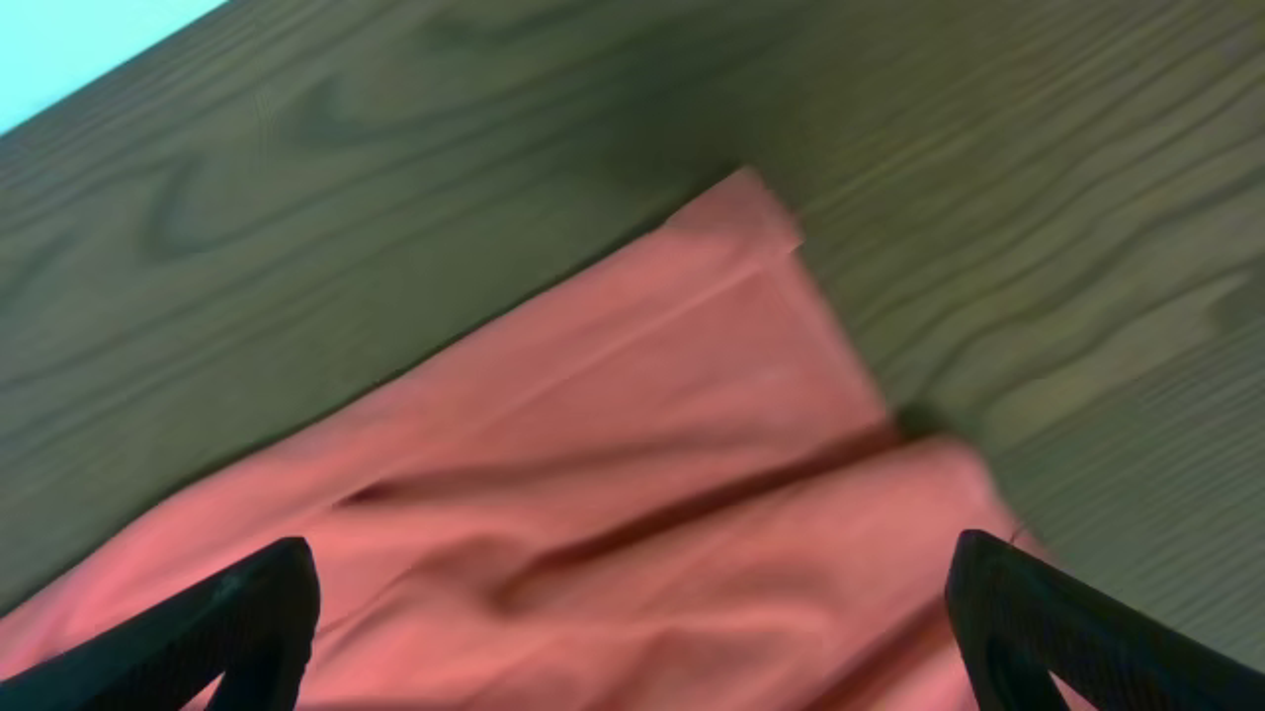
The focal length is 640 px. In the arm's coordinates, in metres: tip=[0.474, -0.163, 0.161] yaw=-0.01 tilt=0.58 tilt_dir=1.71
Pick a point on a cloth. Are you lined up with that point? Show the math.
Cloth: at (625, 516)
Spot straight below the gripper: (669, 498)
Gap right in the picture ~ -0.018 m
Gap up in the picture ~ -0.007 m
Picture right, in the arm's axes = (cos(yaw), sin(yaw)) = (cos(-0.01), sin(-0.01)) = (1.000, -0.010)
Picture up, in the arm's axes = (-sin(yaw), cos(yaw)) = (0.010, 1.000)
Move = gap right * picture right + gap up * picture up = -0.018 * (1.000, -0.010) + (-0.007) * (0.010, 1.000) = (-0.018, -0.007) m
New position = tip + move = (0.474, -0.163) + (-0.018, -0.007) = (0.456, -0.170) m
Length of the move = sqrt((-0.018)**2 + (-0.007)**2) = 0.019 m
Lined up (within 0.02 m)? 0.019 < 0.02, so yes
